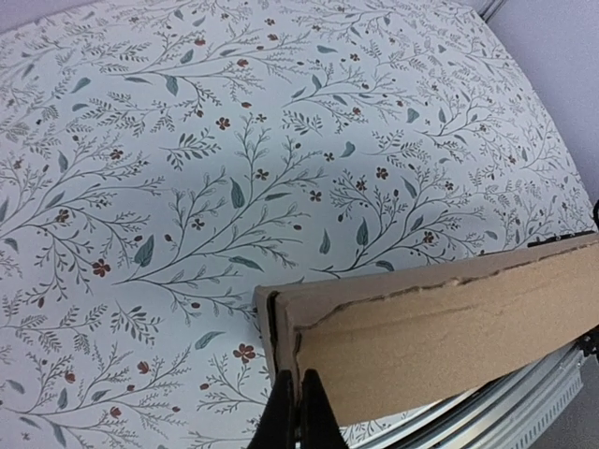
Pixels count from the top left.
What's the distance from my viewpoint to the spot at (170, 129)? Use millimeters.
335 millimeters
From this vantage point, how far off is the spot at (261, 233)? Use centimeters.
32.1 centimeters
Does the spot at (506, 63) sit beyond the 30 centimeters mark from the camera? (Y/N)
Y
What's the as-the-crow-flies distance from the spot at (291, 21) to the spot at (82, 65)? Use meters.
0.320 meters
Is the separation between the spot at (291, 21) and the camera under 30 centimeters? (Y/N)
N
